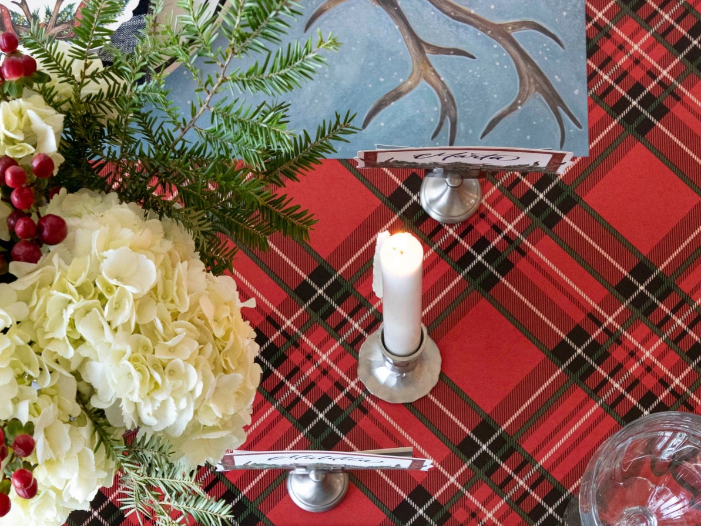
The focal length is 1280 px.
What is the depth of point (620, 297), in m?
0.825
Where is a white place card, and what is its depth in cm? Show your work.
Pixel: (468, 158)
Edge pixels: (356, 156), (572, 161)
Apparent size = √((572 − 356)² + (161 − 156)²) = 216 px
Actual size ≈ 12.2 cm
Depth = focal length × actual size ÷ apparent size = 1280 × 12.2 ÷ 216 = 72.3 cm
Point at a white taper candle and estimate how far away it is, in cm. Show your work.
Pixel: (401, 292)
Edge pixels: (401, 233), (402, 355)
Apparent size = √((402 − 401)² + (355 − 233)²) = 122 px
Actual size ≈ 7.0 cm
Depth = focal length × actual size ÷ apparent size = 1280 × 7.0 ÷ 122 = 73.4 cm
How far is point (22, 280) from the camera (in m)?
0.545
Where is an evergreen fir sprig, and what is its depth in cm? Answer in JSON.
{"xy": [164, 502], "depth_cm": 60.3}
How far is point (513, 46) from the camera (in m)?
0.850
